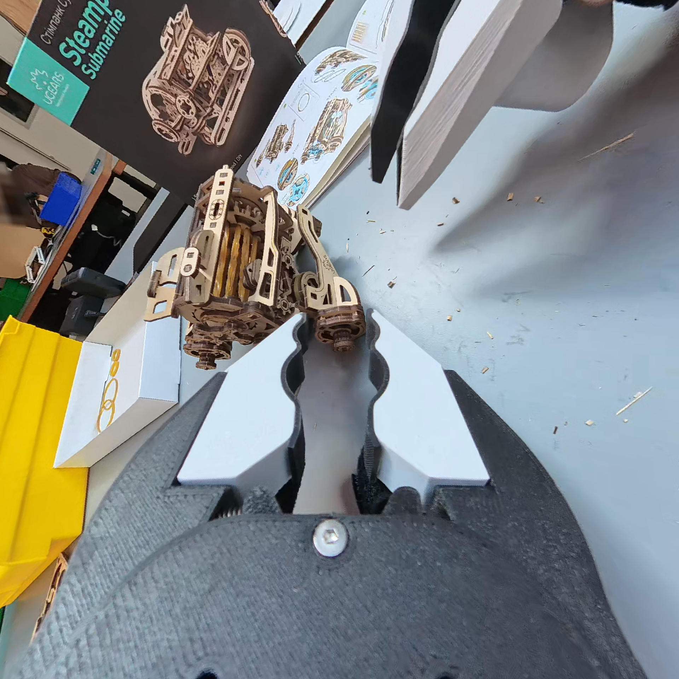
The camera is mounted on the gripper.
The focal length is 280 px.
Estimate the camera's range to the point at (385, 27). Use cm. roughly 22.8 cm
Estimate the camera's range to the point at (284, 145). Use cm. roughly 27.0 cm
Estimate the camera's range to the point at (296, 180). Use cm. roughly 24.4 cm
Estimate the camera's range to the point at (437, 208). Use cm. roughly 16.1 cm
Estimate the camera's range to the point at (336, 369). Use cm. roughly 16.8 cm
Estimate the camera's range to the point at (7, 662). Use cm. roughly 32.0 cm
